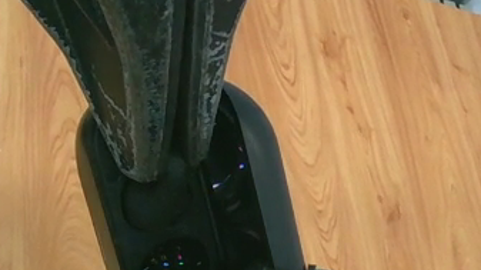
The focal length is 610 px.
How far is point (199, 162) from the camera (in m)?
0.131
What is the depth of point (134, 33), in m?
0.089
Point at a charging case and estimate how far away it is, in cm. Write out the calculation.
Pixel: (174, 255)
Opposite edges: (102, 248), (290, 206)
Apparent size = √((290 − 102)² + (248 − 206)²) = 193 px
Physical size ≈ 4.2 cm
Depth = focal length × physical size ÷ apparent size = 610 × 4.2 ÷ 193 = 13.3 cm
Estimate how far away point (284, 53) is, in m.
0.595
